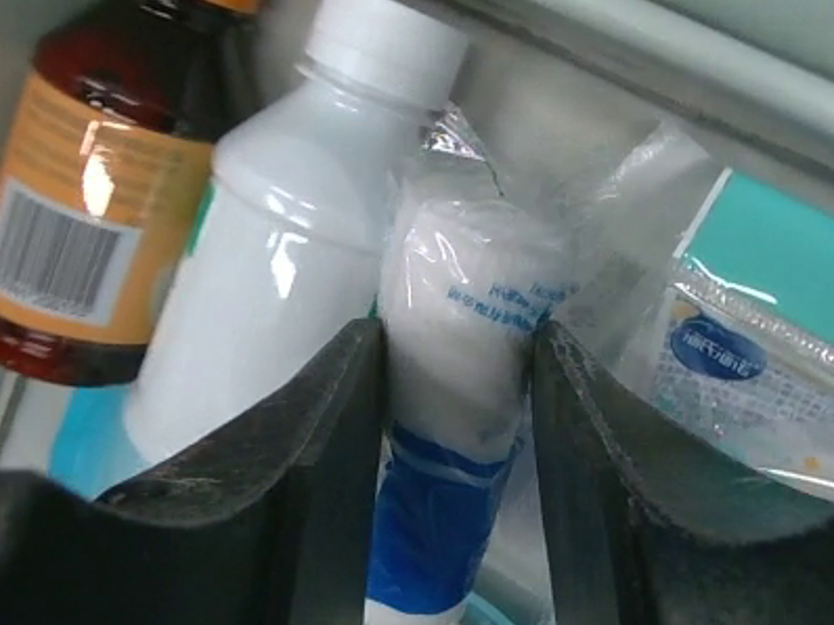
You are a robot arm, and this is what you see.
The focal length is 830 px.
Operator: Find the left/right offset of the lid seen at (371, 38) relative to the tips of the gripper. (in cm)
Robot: left: 1.5 cm
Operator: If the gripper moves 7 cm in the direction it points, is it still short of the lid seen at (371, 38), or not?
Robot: nope
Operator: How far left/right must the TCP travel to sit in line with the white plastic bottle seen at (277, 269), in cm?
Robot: left: 3.3 cm
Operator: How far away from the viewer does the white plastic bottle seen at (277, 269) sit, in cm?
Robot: 14.9 cm
